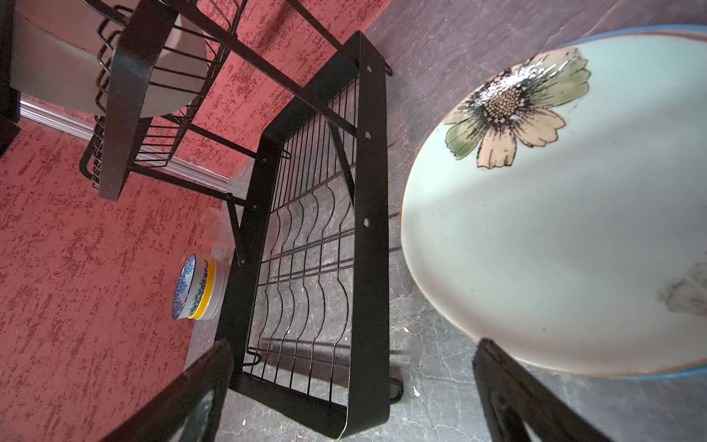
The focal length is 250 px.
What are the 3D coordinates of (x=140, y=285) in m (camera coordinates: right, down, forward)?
(-0.582, 0.185, 0.693)

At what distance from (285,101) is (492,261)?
0.60 meters

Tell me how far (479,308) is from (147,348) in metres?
0.85

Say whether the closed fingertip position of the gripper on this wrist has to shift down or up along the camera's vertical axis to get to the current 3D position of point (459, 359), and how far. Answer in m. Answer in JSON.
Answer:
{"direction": "down", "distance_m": 0.055}

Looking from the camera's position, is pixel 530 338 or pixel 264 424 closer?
pixel 530 338

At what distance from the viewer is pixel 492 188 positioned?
0.642 feet

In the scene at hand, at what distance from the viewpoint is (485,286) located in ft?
0.58

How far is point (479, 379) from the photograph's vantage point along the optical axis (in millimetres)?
88

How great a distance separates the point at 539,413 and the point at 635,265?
0.414 ft

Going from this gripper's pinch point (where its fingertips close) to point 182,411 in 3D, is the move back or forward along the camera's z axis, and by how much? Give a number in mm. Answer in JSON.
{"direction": "back", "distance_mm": 22}

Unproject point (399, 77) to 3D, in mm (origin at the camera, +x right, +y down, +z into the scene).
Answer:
(70, -177, 344)

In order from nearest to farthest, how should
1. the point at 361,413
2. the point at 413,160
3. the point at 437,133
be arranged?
the point at 361,413, the point at 437,133, the point at 413,160

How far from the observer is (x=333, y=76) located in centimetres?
38.0

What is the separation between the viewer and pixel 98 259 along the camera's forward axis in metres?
0.65

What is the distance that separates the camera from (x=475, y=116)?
0.22 metres

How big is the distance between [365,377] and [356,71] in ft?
1.19

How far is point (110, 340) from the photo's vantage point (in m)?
0.62

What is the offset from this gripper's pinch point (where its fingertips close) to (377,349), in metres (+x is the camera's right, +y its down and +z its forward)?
(0.025, 0.054, 0.112)

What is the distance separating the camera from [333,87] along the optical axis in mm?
396

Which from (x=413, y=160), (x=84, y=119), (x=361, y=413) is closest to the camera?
(x=361, y=413)

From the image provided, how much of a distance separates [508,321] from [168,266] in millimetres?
882

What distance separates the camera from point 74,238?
0.63 metres

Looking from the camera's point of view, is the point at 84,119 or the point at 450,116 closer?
the point at 450,116

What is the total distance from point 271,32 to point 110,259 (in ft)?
2.25

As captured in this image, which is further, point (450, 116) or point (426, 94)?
point (426, 94)

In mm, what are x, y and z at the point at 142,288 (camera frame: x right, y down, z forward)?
(-576, 194, 694)

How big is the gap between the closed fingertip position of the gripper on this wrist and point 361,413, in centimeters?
12.3
